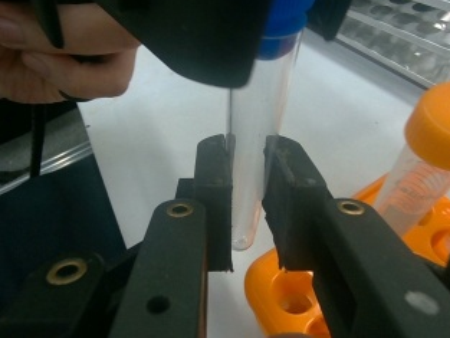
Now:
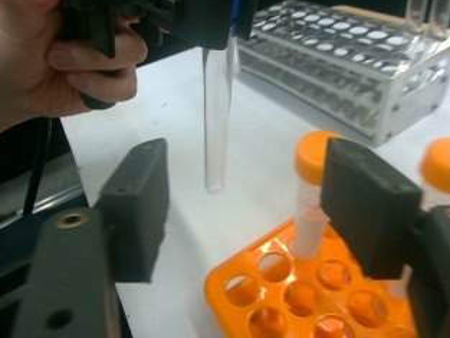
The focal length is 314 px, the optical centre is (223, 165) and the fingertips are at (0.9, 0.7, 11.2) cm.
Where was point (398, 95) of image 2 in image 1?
out of view
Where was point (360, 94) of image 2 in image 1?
[426, 35]
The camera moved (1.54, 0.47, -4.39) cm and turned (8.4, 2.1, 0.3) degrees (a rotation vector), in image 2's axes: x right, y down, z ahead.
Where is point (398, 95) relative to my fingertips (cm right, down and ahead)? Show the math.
Same point in image 1: out of view, so can't triangulate
Depth by eye ≈ 27.3 cm
Right of the camera ≈ 15.4 cm
Down from the camera ≈ -6.1 cm
Offset = (right, down, depth) - fingertips = (15.4, -6.1, 27.3) - (0.9, 0.7, 11.2) = (14.5, -6.8, 16.1) cm
Between the fingers? no
